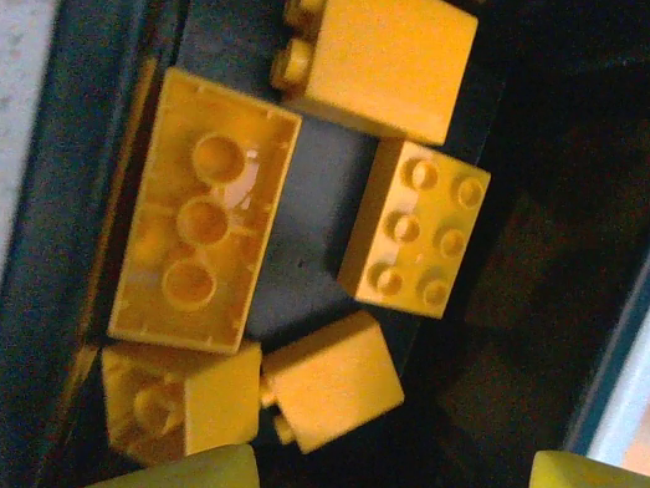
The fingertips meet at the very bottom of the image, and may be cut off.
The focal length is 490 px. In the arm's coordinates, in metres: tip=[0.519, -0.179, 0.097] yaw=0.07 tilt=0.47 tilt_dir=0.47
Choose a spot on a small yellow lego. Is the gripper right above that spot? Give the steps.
Small yellow lego: pixel (374, 65)
Where the gripper would land: (305, 351)
Offset right in the image ≈ 0.019 m
Offset up in the image ≈ 0.081 m
Image right, in the arm's axes = (cos(yaw), sin(yaw)) = (cos(0.07), sin(0.07)) = (0.998, 0.070)
Image up, in the arm's axes = (-sin(yaw), cos(yaw)) = (-0.070, 0.998)
Move = offset right × image right + offset up × image up = 0.019 × (0.998, 0.070) + 0.081 × (-0.070, 0.998) = (0.013, 0.082) m
Goal = tip + move = (0.519, -0.179) + (0.013, 0.082) = (0.532, -0.097) m
Length of the move = √(0.013² + 0.082²) = 0.083 m
Lined up (within 0.02 m)? 0.083 ≥ 0.02, so no
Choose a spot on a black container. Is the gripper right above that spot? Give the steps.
Black container: pixel (598, 108)
Where the gripper would land: (305, 351)
Offset right in the image ≈ 0.072 m
Offset up in the image ≈ 0.070 m
Image right, in the arm's axes = (cos(yaw), sin(yaw)) = (cos(0.07), sin(0.07)) = (0.998, 0.070)
Image up, in the arm's axes = (-sin(yaw), cos(yaw)) = (-0.070, 0.998)
Move = offset right × image right + offset up × image up = 0.072 × (0.998, 0.070) + 0.070 × (-0.070, 0.998) = (0.067, 0.075) m
Goal = tip + move = (0.519, -0.179) + (0.067, 0.075) = (0.586, -0.104) m
Length of the move = √(0.067² + 0.075²) = 0.101 m
Lined up (within 0.02 m)? 0.101 ≥ 0.02, so no
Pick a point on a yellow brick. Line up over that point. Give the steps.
Yellow brick: pixel (178, 402)
Where the gripper would land: (305, 351)
Offset right in the image ≈ -0.037 m
Offset up in the image ≈ -0.002 m
Image right, in the arm's axes = (cos(yaw), sin(yaw)) = (cos(0.07), sin(0.07)) = (0.998, 0.070)
Image up, in the arm's axes = (-sin(yaw), cos(yaw)) = (-0.070, 0.998)
Move = offset right × image right + offset up × image up = -0.037 × (0.998, 0.070) + (-0.002) × (-0.070, 0.998) = (-0.037, -0.005) m
Goal = tip + move = (0.519, -0.179) + (-0.037, -0.005) = (0.482, -0.184) m
Length of the move = √((-0.037)² + (-0.005)²) = 0.037 m
Lined up before the move (within 0.02 m)? 0.037 ≥ 0.02, so no
